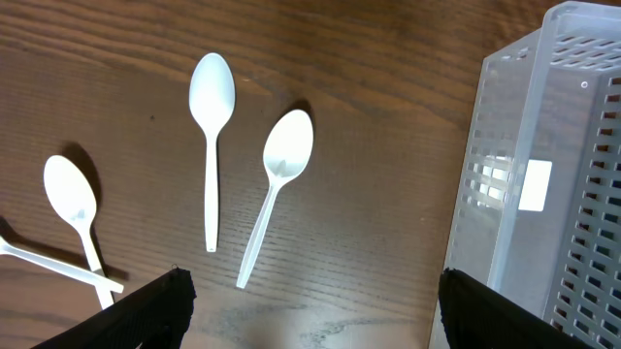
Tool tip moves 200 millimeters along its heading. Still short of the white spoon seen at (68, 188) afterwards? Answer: no
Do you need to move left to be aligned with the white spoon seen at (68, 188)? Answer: yes
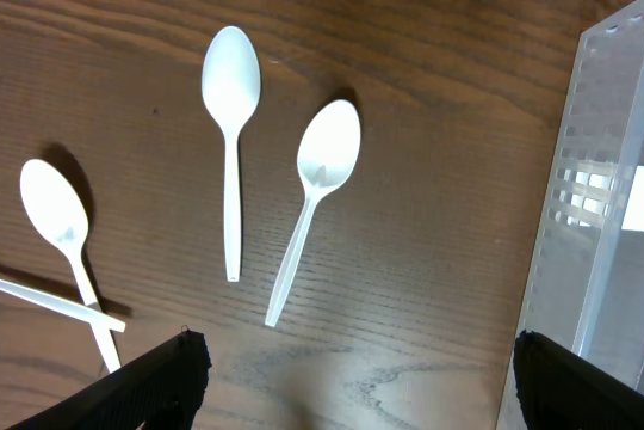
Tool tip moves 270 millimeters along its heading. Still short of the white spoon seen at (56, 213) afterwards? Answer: no
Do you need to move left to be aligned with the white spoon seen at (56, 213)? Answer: yes
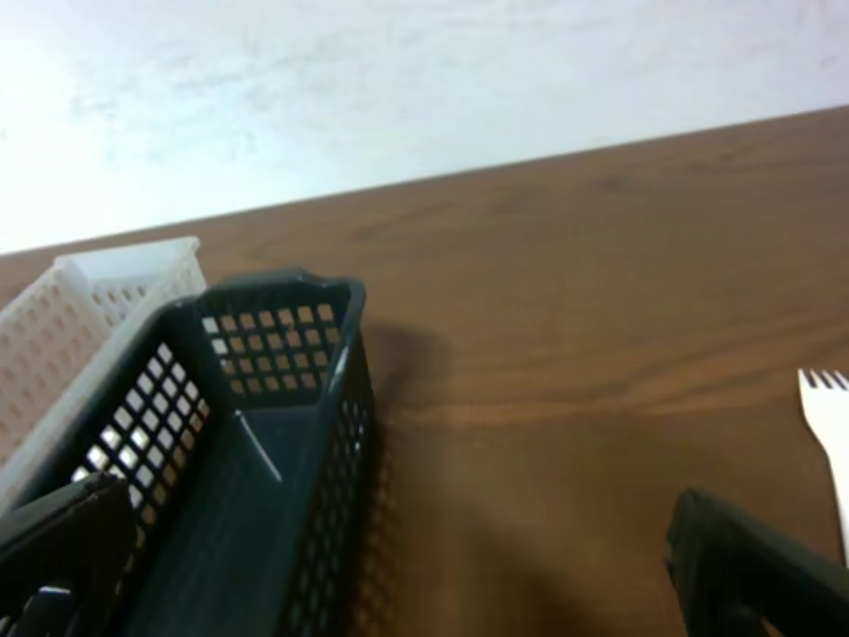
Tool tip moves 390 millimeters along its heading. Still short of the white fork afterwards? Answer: no
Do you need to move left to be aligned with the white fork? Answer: no
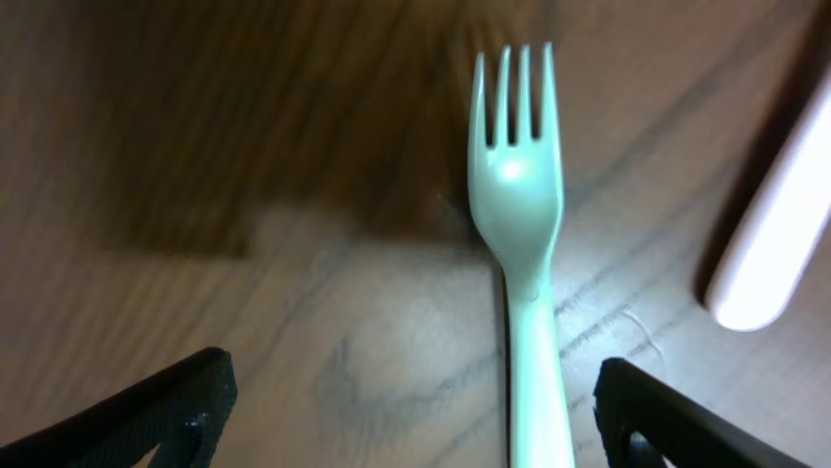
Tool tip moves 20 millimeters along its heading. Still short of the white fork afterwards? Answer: yes
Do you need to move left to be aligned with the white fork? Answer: no
